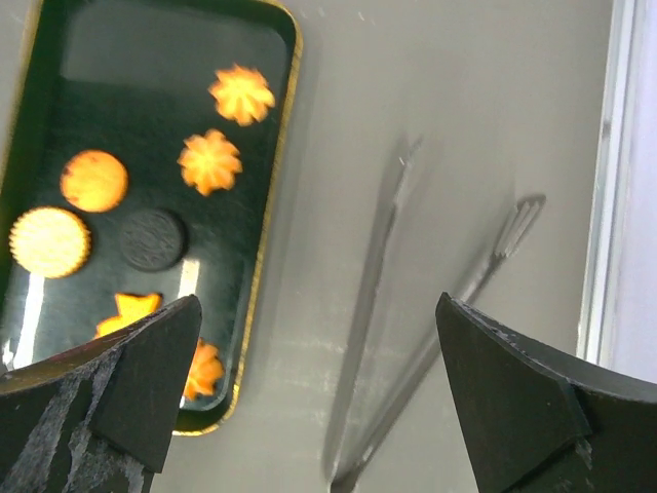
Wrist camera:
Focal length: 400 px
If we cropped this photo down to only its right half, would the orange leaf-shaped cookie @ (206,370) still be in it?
No.
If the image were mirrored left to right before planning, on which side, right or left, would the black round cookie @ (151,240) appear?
Right.
